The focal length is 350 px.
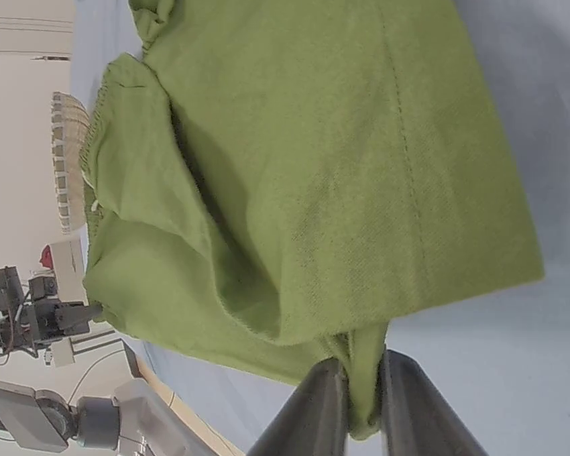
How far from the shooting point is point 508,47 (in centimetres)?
7.6

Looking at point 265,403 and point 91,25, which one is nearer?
point 265,403

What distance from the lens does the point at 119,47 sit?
442 millimetres

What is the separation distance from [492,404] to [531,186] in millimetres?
76

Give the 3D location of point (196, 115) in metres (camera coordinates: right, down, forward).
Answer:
(-0.053, -0.064, 0.198)

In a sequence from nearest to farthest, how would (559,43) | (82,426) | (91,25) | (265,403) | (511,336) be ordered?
(559,43)
(511,336)
(265,403)
(82,426)
(91,25)

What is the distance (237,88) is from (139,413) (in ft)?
1.769

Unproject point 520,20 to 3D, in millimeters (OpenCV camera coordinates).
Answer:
(64, -57, 71)

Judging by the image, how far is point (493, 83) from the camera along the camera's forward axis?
8.2cm

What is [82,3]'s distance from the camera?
2.975 ft

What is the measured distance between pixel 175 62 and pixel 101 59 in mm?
481

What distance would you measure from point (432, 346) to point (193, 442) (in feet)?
1.247

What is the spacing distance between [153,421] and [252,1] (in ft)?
1.770

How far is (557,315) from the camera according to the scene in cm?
7.9

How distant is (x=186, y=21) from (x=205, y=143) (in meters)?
0.084

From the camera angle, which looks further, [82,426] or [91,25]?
[91,25]

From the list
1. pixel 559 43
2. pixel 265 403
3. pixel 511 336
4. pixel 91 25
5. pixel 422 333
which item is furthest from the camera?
pixel 91 25

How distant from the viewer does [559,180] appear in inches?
2.88

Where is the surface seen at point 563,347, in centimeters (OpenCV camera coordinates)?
(7.8, 3.8, 7.8)

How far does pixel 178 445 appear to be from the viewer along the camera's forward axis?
39.4 centimetres

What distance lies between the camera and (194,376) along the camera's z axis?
340 millimetres

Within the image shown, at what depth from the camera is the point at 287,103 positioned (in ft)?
0.421

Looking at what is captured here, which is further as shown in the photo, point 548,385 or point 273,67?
point 273,67
